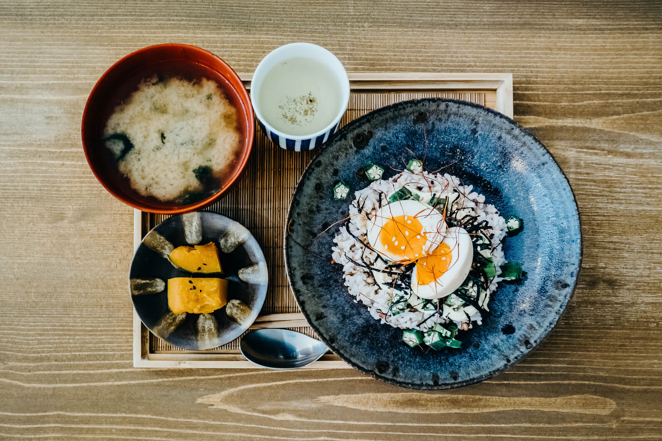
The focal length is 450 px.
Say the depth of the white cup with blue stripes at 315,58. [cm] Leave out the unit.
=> 31.9
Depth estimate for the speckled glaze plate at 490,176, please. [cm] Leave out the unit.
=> 34.8
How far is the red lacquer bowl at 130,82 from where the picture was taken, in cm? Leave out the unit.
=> 31.1
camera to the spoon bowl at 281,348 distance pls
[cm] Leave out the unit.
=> 36.2
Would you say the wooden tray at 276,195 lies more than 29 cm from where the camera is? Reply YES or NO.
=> YES
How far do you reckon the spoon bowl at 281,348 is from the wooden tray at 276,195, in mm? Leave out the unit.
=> 124
